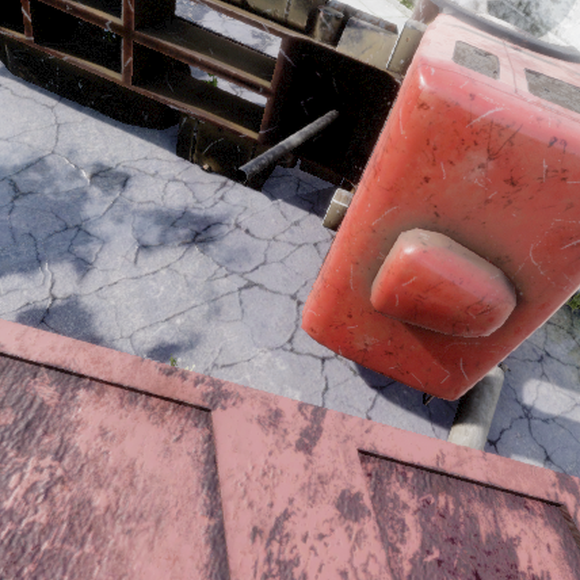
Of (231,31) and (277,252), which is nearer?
(277,252)

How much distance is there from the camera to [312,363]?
195 inches

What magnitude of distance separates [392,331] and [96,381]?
2992mm

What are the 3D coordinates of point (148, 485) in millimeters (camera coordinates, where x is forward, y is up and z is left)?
(1216, -504, 370)

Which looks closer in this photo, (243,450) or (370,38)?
(243,450)

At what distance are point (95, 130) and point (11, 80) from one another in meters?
1.65

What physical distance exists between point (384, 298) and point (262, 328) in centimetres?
202

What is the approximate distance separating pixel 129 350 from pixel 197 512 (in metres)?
3.69

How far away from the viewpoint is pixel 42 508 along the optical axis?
115 centimetres

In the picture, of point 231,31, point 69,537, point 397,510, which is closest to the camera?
point 69,537

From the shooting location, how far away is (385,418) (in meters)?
4.78

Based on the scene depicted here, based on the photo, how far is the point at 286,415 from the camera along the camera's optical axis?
1.35 m

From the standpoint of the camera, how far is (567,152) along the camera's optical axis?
248 cm

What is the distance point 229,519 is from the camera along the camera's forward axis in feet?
3.88

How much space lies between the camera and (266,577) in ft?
3.73

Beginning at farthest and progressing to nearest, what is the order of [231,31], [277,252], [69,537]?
[231,31]
[277,252]
[69,537]

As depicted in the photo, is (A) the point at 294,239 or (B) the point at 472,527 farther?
(A) the point at 294,239

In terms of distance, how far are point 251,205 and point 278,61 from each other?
1978mm

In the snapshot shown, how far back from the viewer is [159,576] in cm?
112

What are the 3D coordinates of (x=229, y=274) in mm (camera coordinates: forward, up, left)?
(5347, 223, 732)

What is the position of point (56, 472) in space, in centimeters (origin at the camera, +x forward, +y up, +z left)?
(119, -46, 60)

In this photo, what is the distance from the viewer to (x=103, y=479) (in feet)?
3.95

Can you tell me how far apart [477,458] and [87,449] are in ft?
3.74
